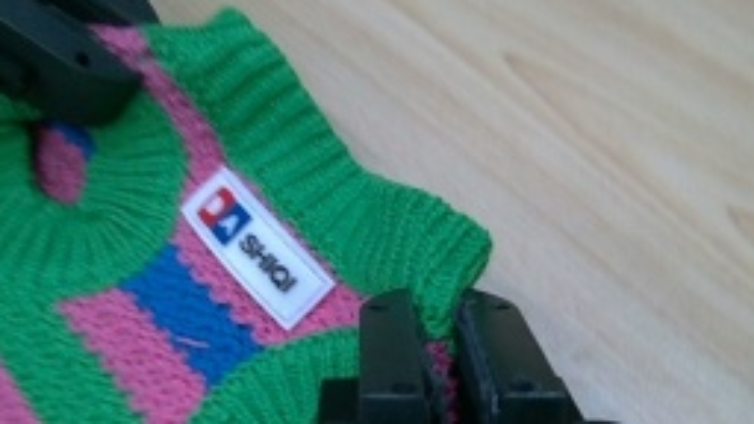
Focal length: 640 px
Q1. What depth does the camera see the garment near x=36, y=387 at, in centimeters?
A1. 11.6 centimeters.

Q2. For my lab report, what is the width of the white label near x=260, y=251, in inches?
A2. 0.6 inches.

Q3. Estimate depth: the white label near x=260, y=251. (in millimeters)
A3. 127 millimeters.

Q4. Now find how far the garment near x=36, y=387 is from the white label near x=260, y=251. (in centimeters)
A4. 4.8 centimeters.

